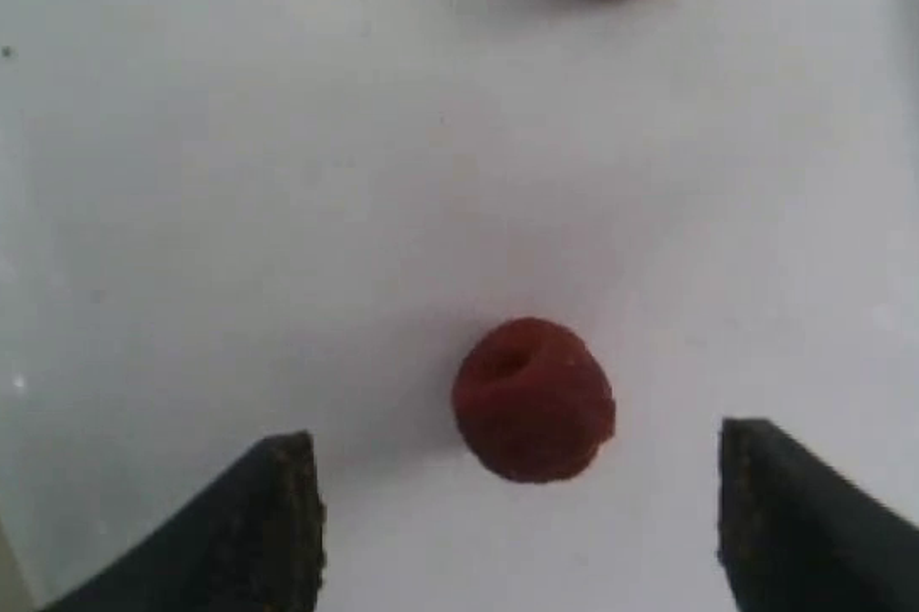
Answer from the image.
Input: Say how far the tool tip is from the white tray at (275, 160). Answer in a sentence.
Output: I'd put it at 6.8 cm.
